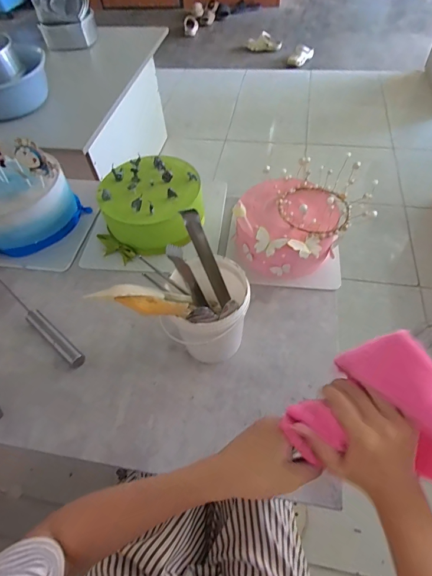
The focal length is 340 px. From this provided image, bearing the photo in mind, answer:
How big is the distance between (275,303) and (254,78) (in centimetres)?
194.6

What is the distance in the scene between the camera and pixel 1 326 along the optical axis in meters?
0.578

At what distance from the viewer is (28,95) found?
3.579 ft

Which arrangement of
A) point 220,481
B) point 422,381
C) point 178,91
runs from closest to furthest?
1. point 422,381
2. point 220,481
3. point 178,91

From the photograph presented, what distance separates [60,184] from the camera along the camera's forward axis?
66.8 centimetres

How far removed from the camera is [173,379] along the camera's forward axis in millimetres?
517

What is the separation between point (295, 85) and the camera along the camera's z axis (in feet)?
6.396

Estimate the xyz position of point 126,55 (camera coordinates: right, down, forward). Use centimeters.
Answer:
(-42.1, -109.5, 157.8)

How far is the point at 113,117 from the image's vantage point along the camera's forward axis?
3.599 feet

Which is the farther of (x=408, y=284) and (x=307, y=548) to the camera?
(x=408, y=284)

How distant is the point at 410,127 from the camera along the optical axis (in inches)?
63.61

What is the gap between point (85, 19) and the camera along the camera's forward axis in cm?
130.7

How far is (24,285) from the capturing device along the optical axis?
2.052ft

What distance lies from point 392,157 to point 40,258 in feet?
4.858

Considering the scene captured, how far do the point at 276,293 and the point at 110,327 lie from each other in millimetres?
292

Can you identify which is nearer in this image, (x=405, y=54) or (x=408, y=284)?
(x=408, y=284)

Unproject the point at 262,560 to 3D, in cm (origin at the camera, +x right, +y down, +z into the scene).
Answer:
(6.1, 35.4, 43.5)

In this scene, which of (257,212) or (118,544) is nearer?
(118,544)

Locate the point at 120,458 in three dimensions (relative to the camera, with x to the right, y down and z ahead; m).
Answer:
(-0.131, 0.232, 0.457)

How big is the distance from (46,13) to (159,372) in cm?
153.1

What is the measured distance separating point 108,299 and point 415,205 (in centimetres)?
134.4

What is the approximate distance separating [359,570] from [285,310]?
625 mm

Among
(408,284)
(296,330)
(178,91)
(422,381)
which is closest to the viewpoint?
(422,381)
